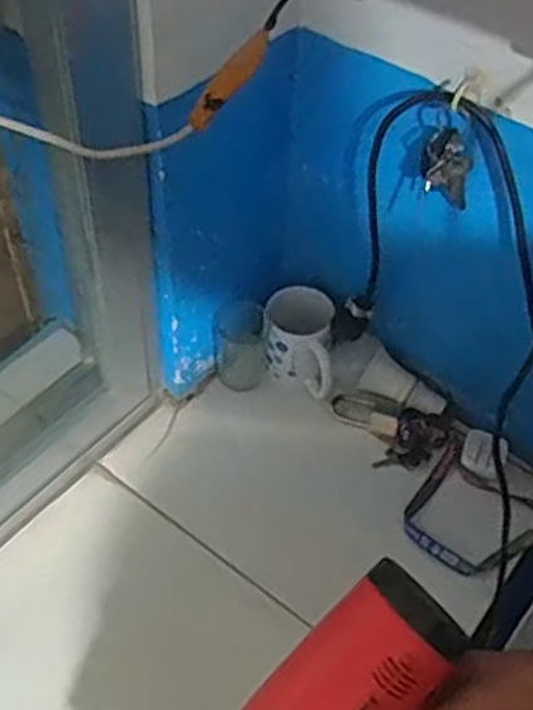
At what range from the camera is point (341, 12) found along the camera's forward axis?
28.58 inches

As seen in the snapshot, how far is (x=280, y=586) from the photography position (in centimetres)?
81.9

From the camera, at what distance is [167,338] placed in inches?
34.61

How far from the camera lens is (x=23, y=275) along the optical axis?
1029 millimetres

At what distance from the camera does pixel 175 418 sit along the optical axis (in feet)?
3.099

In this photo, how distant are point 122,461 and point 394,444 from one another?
1.012ft

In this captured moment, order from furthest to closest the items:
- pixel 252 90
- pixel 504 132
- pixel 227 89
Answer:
pixel 252 90
pixel 504 132
pixel 227 89

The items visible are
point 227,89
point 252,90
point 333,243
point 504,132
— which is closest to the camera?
point 227,89

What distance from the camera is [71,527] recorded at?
0.827 m

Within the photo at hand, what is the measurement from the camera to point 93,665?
0.739 meters

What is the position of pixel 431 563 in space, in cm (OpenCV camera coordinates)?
(17.2, 21.8, 83.3)

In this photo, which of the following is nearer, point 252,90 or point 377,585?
point 377,585

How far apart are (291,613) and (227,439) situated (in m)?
0.219

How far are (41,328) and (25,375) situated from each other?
82mm

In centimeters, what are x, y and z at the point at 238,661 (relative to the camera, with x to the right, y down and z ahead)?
(-2.5, 28.2, 74.5)

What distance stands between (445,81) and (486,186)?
0.101m

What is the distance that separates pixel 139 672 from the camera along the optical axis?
73.8cm

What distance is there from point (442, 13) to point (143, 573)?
58.8cm

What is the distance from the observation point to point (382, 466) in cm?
91.4

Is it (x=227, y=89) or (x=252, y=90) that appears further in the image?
(x=252, y=90)

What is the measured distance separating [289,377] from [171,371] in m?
0.142

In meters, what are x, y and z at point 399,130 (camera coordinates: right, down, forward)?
(0.129, -0.217, 0.769)

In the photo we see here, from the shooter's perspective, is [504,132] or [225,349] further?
[225,349]
